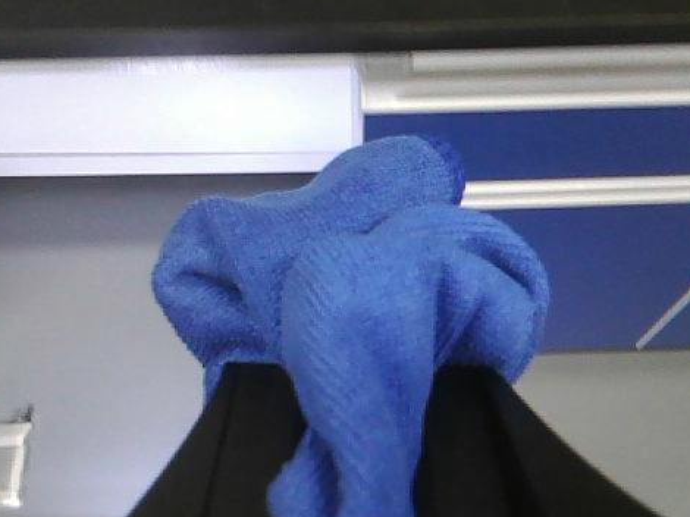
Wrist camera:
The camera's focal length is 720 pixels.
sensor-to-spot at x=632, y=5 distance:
0.46 m.
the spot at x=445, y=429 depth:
0.10 m.
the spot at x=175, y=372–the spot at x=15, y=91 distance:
0.50 m.
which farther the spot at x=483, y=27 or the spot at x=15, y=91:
The spot at x=15, y=91.
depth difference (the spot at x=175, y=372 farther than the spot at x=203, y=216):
1.06 m.
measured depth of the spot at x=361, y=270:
0.10 m.
